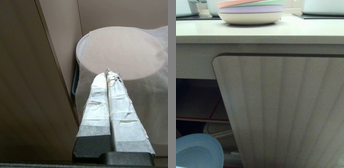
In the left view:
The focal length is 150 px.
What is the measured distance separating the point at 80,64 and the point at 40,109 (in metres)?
0.217

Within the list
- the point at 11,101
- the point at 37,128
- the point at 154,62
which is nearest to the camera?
the point at 154,62

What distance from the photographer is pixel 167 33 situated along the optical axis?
0.432 metres

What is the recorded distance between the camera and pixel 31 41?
31.2 centimetres

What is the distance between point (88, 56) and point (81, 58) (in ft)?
0.066

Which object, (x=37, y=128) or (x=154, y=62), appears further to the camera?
(x=37, y=128)

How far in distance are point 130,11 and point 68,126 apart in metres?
0.470

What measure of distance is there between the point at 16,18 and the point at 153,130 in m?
0.428

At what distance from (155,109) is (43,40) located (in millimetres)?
303

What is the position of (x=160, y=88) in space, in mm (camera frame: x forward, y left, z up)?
(327, -173, -11)

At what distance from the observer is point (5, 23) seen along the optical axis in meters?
0.288

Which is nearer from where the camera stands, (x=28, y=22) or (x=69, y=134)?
(x=28, y=22)

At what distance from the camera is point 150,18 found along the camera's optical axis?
1.747 feet

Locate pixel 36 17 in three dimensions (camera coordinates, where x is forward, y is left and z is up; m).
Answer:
(0.275, 0.085, 0.119)

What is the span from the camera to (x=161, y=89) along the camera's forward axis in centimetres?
32.7

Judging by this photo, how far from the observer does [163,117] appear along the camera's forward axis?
377 millimetres

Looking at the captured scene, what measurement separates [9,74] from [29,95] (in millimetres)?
87

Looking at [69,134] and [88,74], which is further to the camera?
[69,134]

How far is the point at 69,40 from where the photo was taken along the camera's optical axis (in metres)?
0.442

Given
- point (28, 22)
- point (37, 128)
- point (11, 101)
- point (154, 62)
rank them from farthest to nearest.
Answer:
point (37, 128) > point (11, 101) > point (154, 62) > point (28, 22)

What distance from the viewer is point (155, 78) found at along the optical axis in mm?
329

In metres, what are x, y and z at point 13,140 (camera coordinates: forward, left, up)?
(0.679, 0.308, -0.247)

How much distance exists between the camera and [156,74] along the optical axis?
33.4 cm
